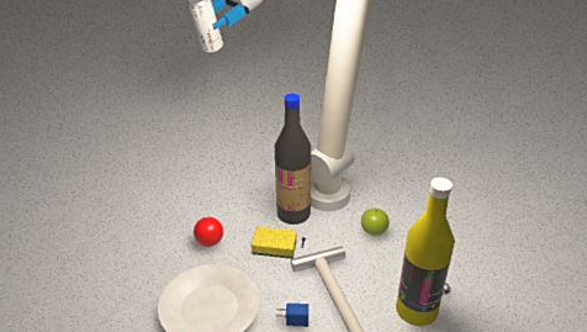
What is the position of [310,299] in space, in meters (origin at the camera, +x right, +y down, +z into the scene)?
(0.031, 0.254, 1.063)

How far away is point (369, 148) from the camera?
56.94 inches

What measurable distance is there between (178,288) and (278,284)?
195 mm

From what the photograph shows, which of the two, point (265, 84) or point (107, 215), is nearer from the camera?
point (107, 215)

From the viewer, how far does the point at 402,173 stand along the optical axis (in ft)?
4.476

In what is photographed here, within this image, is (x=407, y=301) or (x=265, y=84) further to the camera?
(x=265, y=84)

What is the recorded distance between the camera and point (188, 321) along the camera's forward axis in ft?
3.337

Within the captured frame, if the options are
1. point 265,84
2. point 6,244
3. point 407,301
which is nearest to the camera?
point 407,301

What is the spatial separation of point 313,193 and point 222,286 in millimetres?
308

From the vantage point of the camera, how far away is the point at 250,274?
1112 millimetres

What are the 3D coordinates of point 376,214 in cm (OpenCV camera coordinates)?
(17.3, 10.0, 117.0)

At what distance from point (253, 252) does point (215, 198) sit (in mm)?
206

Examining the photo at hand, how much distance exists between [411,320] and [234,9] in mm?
775

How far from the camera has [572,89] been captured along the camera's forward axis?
1.664 meters

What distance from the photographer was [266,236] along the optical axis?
115.5cm

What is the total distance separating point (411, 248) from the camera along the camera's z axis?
3.025ft

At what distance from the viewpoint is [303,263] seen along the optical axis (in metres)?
1.106

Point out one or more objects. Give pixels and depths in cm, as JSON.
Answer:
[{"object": "bottle", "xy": [427, 259], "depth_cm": 91.0}]
